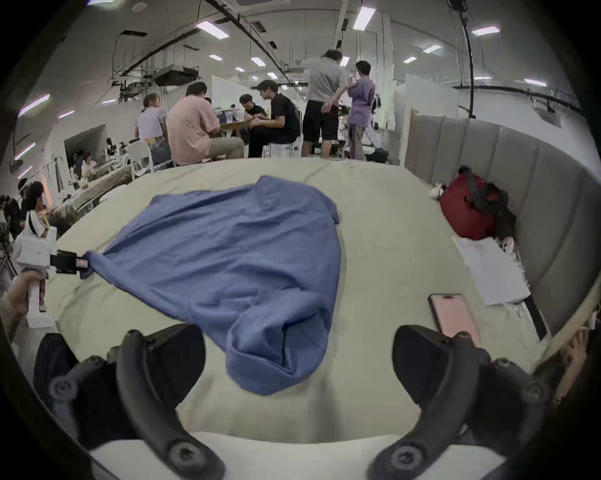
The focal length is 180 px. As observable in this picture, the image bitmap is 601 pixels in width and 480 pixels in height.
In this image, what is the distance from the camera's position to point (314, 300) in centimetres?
18.1

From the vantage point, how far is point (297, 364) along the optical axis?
0.468 ft

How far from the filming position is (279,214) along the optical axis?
36.8cm

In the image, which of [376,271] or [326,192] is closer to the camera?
[376,271]

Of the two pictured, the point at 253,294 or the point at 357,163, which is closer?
the point at 253,294

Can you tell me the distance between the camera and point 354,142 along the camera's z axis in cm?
211.7

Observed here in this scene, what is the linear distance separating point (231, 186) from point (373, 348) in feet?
2.023

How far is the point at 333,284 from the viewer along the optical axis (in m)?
0.238

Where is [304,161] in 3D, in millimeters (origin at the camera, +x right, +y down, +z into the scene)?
(21, -423, 891)

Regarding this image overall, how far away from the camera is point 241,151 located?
166.0 cm

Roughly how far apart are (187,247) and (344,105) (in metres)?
2.865

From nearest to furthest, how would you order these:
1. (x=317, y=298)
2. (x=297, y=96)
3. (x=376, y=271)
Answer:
(x=317, y=298)
(x=376, y=271)
(x=297, y=96)

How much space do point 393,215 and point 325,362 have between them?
1.294 ft

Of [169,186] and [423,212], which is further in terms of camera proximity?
[169,186]

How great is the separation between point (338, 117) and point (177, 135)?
1751mm

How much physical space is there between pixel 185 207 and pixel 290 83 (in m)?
7.985

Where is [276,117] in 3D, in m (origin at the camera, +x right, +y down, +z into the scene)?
(-0.255, -1.318, 1.599)

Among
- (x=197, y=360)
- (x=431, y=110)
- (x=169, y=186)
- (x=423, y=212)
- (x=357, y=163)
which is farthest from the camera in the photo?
(x=431, y=110)

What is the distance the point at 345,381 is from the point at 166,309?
0.253m

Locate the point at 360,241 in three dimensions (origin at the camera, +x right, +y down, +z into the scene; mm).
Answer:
(117, 2, 336)

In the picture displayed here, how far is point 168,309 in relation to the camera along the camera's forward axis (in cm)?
20.0

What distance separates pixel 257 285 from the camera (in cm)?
24.0

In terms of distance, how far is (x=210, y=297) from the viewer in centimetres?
22.1
